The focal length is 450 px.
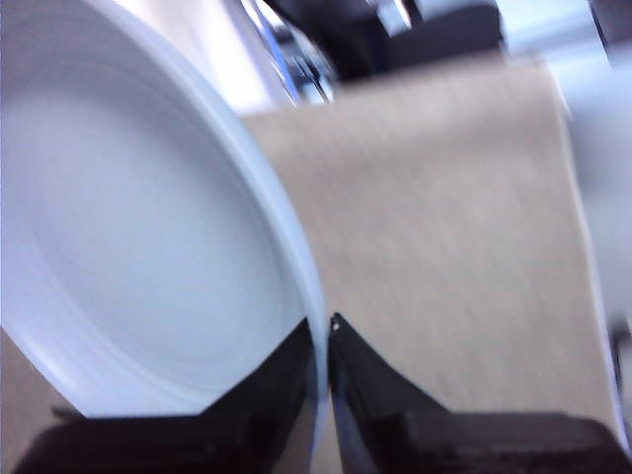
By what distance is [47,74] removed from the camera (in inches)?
5.27

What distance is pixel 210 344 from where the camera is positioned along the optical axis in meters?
0.159

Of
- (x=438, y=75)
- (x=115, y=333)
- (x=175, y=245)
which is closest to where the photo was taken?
(x=175, y=245)

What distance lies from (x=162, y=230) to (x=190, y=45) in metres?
1.175

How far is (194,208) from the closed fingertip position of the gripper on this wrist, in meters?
0.053

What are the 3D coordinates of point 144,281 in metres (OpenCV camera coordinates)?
(-0.063, 0.016, 0.159)

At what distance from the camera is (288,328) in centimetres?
13.7

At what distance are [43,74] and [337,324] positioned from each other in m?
0.114

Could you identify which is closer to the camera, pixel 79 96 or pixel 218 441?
pixel 218 441

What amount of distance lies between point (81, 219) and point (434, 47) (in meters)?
1.404

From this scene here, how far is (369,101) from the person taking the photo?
750 millimetres

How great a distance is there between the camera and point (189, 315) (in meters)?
0.157

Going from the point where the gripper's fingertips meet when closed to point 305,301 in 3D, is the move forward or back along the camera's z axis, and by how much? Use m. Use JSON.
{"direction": "back", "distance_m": 0.030}

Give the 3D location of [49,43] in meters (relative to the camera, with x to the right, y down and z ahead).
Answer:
(-0.078, -0.055, 0.127)

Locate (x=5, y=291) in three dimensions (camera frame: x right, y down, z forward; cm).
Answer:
(-12.9, 2.2, 18.3)

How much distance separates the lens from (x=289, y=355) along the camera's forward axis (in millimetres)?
102

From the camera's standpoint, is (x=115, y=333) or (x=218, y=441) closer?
(x=218, y=441)

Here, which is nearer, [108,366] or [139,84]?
[139,84]

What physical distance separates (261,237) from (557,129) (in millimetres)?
549

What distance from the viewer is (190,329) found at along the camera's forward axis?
0.525 feet

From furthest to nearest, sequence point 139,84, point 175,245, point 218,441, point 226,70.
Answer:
point 226,70
point 175,245
point 139,84
point 218,441

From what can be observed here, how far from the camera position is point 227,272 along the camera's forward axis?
0.458 ft

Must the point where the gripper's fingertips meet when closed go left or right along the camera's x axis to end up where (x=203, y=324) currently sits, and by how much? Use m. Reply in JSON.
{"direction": "left", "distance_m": 0.041}

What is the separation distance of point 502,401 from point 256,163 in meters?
0.349

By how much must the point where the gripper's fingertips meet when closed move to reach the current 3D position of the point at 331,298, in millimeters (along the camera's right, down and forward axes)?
(9, 41, 367)

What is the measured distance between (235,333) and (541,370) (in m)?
0.318

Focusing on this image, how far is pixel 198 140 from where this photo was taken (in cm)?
12.1
